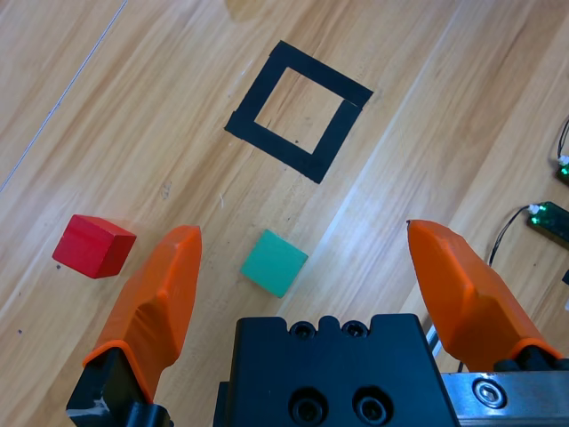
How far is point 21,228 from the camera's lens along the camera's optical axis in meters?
0.325

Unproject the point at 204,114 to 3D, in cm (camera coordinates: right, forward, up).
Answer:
(-7.5, 32.9, 9.6)

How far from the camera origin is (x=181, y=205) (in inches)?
12.66

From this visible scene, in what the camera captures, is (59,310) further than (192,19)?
No

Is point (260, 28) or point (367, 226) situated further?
point (260, 28)

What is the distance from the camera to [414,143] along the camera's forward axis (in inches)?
12.60

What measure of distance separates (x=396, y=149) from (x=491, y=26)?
15.1 centimetres

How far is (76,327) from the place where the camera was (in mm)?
314

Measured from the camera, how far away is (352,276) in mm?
311

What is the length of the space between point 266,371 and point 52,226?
33.3cm

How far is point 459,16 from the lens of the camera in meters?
0.330

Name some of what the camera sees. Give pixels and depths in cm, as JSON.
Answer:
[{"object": "green cube", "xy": [275, 261], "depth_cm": 27.4}, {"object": "red cube", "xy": [93, 246], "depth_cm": 27.9}]

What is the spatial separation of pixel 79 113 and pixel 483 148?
0.381m

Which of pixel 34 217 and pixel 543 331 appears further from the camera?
pixel 34 217

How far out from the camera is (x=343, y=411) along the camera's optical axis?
6.1cm

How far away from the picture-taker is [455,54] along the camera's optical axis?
0.327 meters

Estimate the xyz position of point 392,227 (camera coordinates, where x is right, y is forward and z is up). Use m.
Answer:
(0.098, 0.314, -0.010)

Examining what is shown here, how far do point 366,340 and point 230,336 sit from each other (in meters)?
0.256
